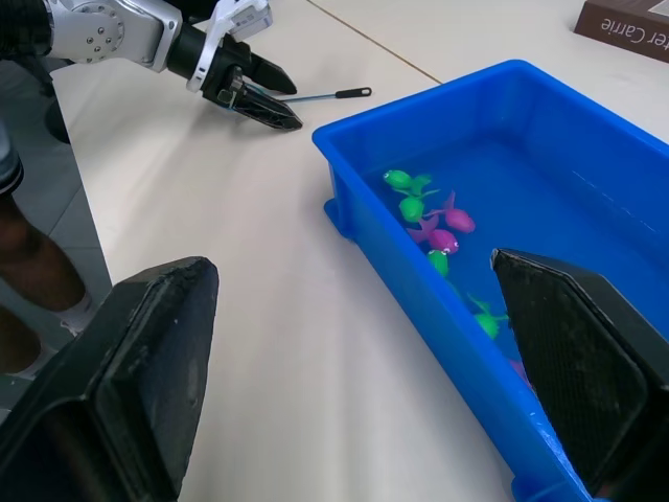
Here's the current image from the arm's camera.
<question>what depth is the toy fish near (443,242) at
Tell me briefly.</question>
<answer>Estimated at 11.2 in.</answer>
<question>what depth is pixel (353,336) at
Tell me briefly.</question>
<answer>Estimated at 11.0 in.</answer>
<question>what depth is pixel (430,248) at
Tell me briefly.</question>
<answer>Estimated at 11.3 in.</answer>
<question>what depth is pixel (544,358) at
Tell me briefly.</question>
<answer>Estimated at 3.0 in.</answer>
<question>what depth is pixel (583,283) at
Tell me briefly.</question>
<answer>Estimated at 2.7 in.</answer>
